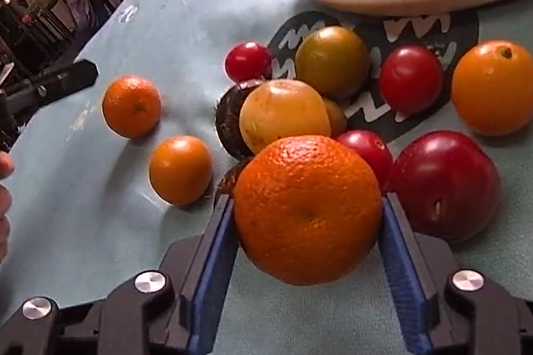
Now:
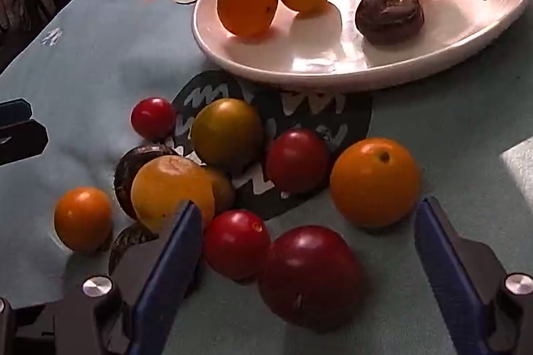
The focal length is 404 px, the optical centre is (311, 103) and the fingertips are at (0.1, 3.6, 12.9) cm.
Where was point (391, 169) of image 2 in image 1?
[515, 65]
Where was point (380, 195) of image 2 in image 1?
[507, 93]
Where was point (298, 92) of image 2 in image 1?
[400, 17]
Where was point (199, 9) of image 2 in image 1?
out of view
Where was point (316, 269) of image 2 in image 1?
[453, 170]
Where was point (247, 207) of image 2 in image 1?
[365, 129]
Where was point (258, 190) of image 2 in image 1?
[370, 118]
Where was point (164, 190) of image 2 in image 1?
[278, 110]
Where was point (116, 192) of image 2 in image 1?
[219, 133]
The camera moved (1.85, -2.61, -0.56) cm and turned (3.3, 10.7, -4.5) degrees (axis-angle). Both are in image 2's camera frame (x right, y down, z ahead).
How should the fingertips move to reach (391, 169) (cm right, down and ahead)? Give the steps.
In image 1: (515, 65)
Lens distortion: large, but it mostly cancels out here
With the camera's turn undone = (515, 65) rotated by (-3.3, -10.7, 4.5) degrees = (428, 102)
Shift in y = 102 - 169 = -67 px
Pixels from centre = 102 - 103 = -1 px
Depth = (focal length × move down - pixels from centre × move ahead) / shift = (404 × (-2.61) - (-1) × (-0.56)) / (-67) = (-1054.44 - 0.56) / (-67) = -1055 / (-67) = 15.7 cm
Right of the camera = (x - centre x) × depth / focal length = (391 - 311) × 15.7 / 404 = 3.1 cm
Down from the camera = (y - centre y) × depth / focal length = (169 - 103) × 15.7 / 404 = 2.6 cm
From the fingertips = (right, down, depth) - fingertips = (3.1, 2.6, 15.7) - (0.1, 3.6, 12.9) = (3.0, -1.0, 2.8) cm
Between the fingers? no
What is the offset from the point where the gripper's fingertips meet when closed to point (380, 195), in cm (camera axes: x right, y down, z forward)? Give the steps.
In image 1: (507, 93)
Lens distortion: large, but it mostly cancels out here
With the camera's turn undone = (507, 93) rotated by (-3.3, -10.7, 4.5) degrees = (420, 128)
Shift in y = 128 - 195 = -67 px
Pixels from centre = 128 - 103 = 25 px
Depth = (focal length × move down - pixels from centre × move ahead) / shift = (404 × (-2.61) - 25 × (-0.56)) / (-67) = (-1054.44 - (-14)) / (-67) = -1040.44 / (-67) = 15.5 cm
Right of the camera = (x - centre x) × depth / focal length = (380 - 311) × 15.5 / 404 = 2.6 cm
Down from the camera = (y - centre y) × depth / focal length = (195 - 103) × 15.5 / 404 = 3.5 cm
From the fingertips = (right, down, depth) - fingertips = (2.6, 3.5, 15.5) - (0.1, 3.6, 12.9) = (2.5, -0.1, 2.6) cm
Between the fingers? no
